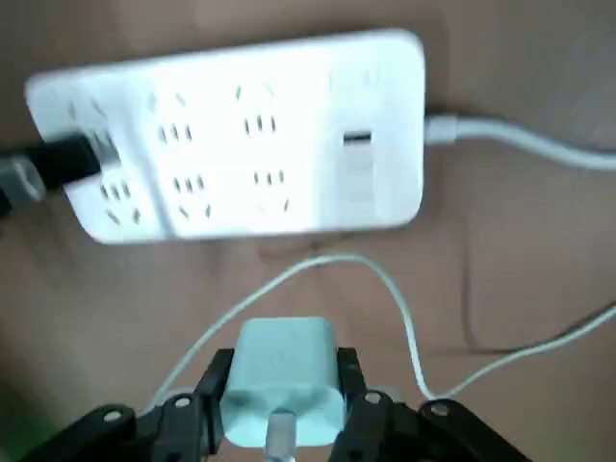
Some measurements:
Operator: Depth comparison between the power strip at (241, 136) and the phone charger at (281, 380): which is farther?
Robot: the power strip
